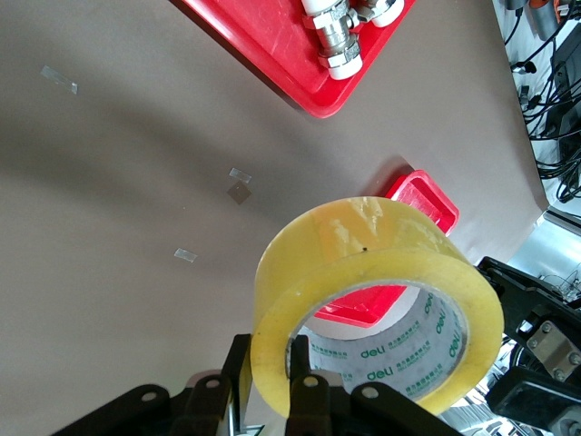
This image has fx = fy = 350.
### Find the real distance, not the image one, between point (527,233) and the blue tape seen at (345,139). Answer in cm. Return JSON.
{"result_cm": null}

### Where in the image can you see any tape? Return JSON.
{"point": [373, 272]}

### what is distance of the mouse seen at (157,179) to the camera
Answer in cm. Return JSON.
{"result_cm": null}

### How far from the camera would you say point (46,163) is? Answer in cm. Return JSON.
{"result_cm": 33.5}

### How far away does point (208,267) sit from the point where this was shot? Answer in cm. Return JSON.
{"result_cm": 50.5}

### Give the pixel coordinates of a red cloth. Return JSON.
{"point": null}

